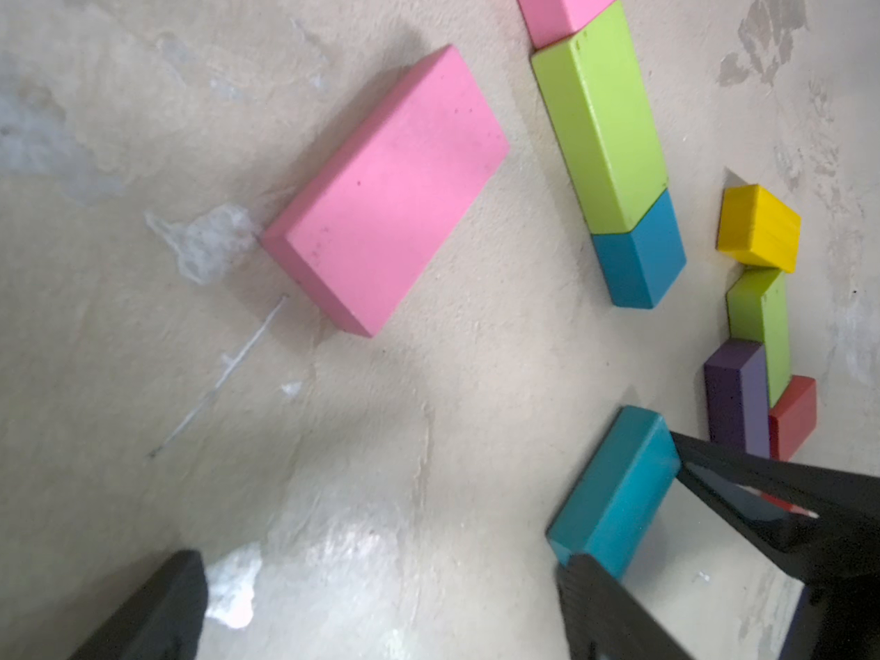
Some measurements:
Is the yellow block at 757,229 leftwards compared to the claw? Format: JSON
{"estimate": false}
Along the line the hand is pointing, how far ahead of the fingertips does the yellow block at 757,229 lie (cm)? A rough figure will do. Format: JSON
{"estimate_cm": 14}
